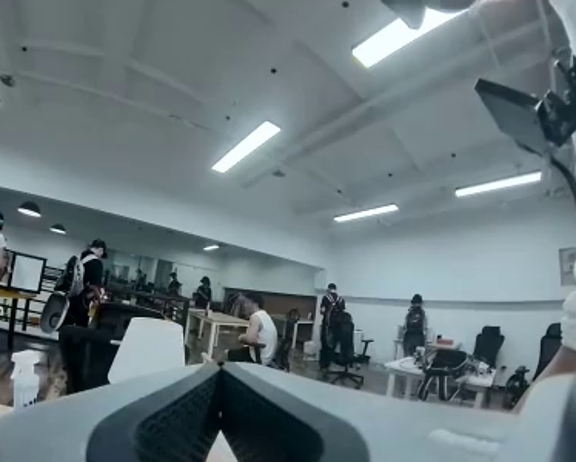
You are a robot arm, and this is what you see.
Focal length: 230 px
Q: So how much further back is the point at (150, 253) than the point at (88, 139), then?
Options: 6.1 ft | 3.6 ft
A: 6.1 ft
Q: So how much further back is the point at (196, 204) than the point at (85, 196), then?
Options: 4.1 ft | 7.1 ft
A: 4.1 ft
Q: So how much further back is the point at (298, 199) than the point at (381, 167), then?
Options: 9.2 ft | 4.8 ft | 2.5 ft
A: 4.8 ft
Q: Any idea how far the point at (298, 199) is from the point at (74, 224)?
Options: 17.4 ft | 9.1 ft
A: 17.4 ft
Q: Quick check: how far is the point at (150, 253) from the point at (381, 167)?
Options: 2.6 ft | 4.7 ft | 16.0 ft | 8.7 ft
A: 16.0 ft
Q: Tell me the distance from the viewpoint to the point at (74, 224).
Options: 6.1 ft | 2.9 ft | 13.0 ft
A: 13.0 ft
